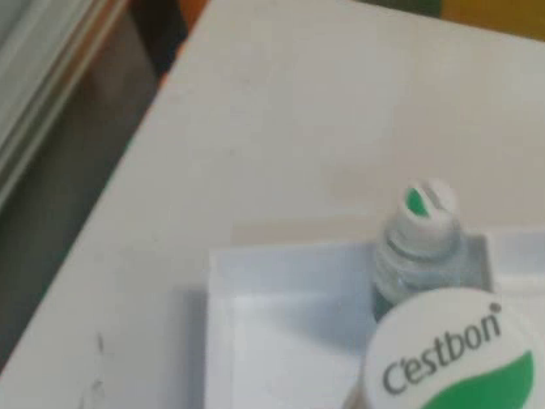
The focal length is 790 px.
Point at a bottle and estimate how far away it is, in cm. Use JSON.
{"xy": [421, 245], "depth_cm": 47.4}
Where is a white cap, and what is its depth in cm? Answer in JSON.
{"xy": [459, 378], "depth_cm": 14.4}
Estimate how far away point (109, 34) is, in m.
0.914
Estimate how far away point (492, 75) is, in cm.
69.9
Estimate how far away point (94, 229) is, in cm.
66.9
